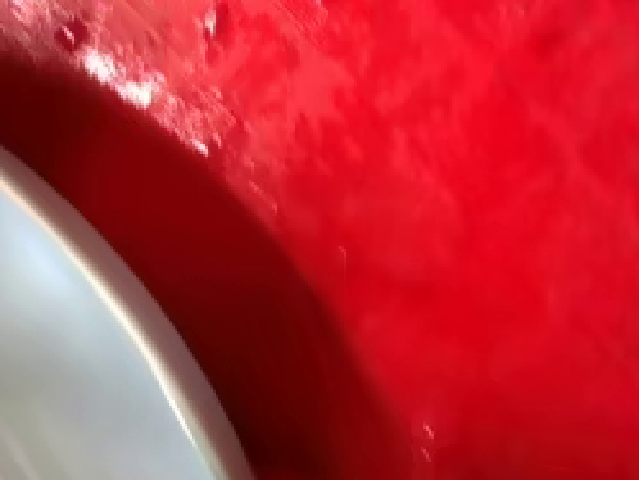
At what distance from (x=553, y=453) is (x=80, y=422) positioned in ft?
0.203

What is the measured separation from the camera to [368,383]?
107mm

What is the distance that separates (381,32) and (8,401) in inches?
2.84

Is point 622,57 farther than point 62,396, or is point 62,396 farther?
point 62,396

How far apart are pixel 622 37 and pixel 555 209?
19 millimetres

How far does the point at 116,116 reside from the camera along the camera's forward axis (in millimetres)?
107

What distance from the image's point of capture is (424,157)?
9.9 centimetres

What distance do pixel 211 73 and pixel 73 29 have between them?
2.0cm

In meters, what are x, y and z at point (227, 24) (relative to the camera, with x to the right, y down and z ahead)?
(-0.011, -0.026, 0.101)

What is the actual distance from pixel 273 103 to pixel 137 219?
2.5 centimetres

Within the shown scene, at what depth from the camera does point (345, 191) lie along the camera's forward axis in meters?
0.102

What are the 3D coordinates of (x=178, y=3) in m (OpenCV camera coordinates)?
(-0.018, -0.029, 0.102)

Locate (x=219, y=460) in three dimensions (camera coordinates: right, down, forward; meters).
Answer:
(-0.013, 0.028, 0.103)

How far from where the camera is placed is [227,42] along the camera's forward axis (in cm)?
10.1

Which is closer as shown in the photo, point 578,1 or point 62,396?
point 578,1

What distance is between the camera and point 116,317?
103 millimetres

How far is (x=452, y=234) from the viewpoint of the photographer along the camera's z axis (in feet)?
0.328

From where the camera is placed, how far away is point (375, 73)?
98 mm

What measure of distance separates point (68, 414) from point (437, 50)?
68mm

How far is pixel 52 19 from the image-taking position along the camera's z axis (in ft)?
0.349
